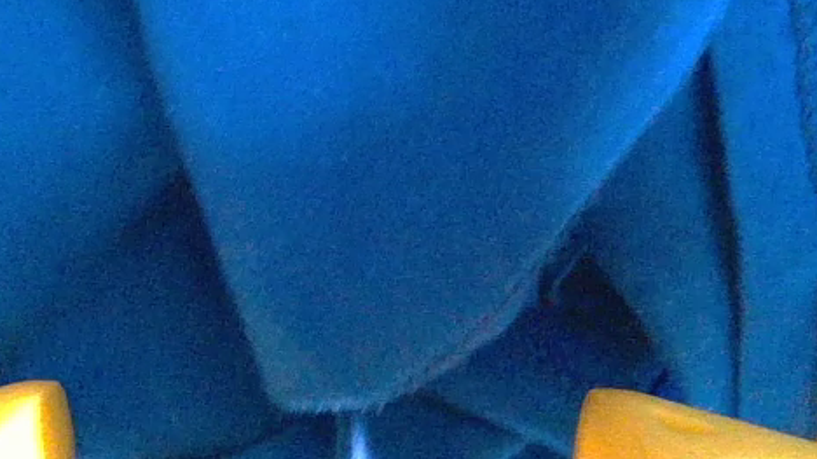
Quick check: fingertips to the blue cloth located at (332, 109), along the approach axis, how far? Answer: About 1.7 centimetres along the axis.
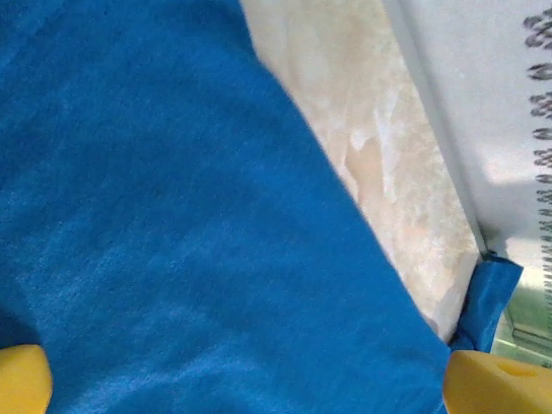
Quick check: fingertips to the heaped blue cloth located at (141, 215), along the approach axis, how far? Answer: About 2.7 centimetres along the axis.
